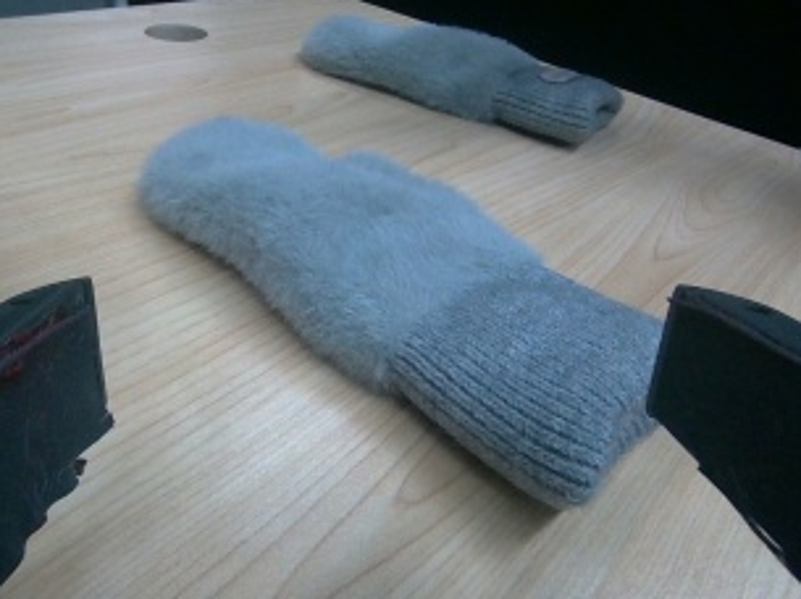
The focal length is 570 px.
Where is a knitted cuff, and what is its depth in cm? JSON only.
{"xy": [521, 366], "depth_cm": 15.2}
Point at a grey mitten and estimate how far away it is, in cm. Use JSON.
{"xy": [418, 295], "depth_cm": 18.1}
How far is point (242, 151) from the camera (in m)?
0.243
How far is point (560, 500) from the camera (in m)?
0.136
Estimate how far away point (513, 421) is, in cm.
14.2
